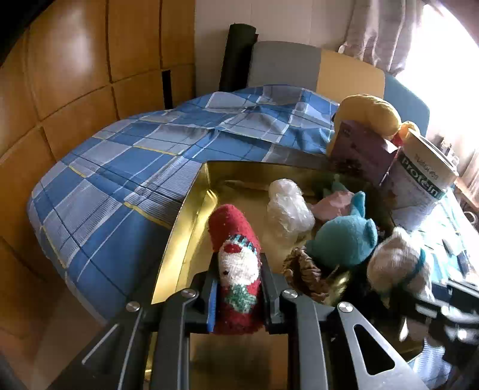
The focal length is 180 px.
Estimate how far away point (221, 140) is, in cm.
39.8
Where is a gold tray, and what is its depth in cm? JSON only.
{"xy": [248, 360], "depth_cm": 13.1}
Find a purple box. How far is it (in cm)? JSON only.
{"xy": [361, 152], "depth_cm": 23.7}
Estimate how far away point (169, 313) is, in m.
0.06
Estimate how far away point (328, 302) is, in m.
0.15
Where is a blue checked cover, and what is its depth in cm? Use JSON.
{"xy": [104, 210], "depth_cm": 25.1}
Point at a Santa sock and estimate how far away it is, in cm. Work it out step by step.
Pixel: (235, 241)
Edge pixels: (218, 270), (259, 268)
Span in pixels = √((259 − 218)² + (270 − 268)²) = 41 px
Actual span ≈ 2.2 cm
Depth = focal length × actual span ÷ span in pixels = 180 × 2.2 ÷ 41 = 9.7 cm
